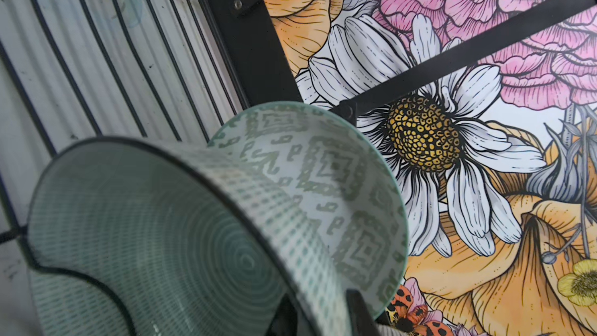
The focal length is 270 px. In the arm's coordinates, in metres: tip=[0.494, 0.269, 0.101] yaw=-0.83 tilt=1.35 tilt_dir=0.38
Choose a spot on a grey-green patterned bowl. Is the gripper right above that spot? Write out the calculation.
Grey-green patterned bowl: pixel (298, 143)
Where the gripper would land: (162, 329)
Error right in the picture ≈ 0.014 m
Error up in the picture ≈ 0.089 m
Picture right, in the arm's axes = (cos(yaw), sin(yaw)) = (cos(-0.83), sin(-0.83)) = (0.675, -0.738)
Picture up, in the arm's axes = (-sin(yaw), cos(yaw)) = (0.738, 0.675)
Move = error right * picture right + error up * picture up = 0.014 * (0.675, -0.738) + 0.089 * (0.738, 0.675) = (0.075, 0.050) m
New position = tip + move = (0.494, 0.269) + (0.075, 0.050) = (0.569, 0.319) m
Distance to move = sqrt(0.075^2 + 0.050^2) = 0.090 m
Lined up (within 0.02 m)? 0.090 >= 0.02, so no
